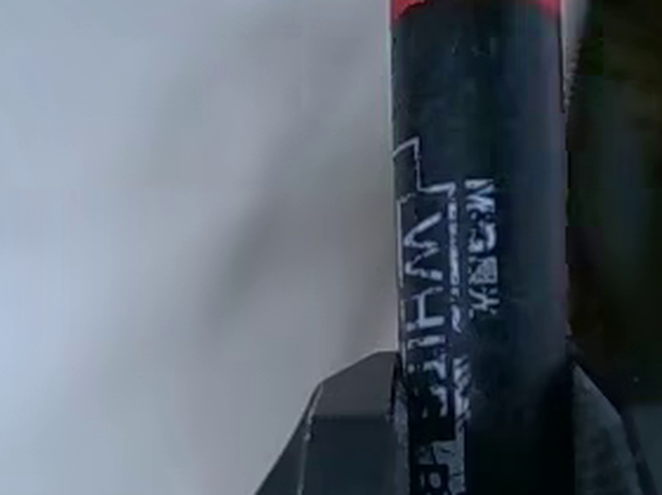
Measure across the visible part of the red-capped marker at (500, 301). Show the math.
Actual size: about 1.7 cm
Opposite edges: (399, 306), (564, 299)
Size in pixels = sqrt((564 - 399)^2 + (306 - 299)^2) = 165 px
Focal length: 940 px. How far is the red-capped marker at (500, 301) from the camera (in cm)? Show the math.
Distance from the camera = focal length * actual size / size in pixels = 940 * 1.7 / 165 = 9.7 cm
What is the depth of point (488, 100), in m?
0.095
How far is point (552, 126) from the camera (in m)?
0.099
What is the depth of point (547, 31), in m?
0.101
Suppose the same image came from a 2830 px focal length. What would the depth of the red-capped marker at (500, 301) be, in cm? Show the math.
Distance from the camera = focal length * actual size / size in pixels = 2830 * 1.7 / 165 = 29.2 cm
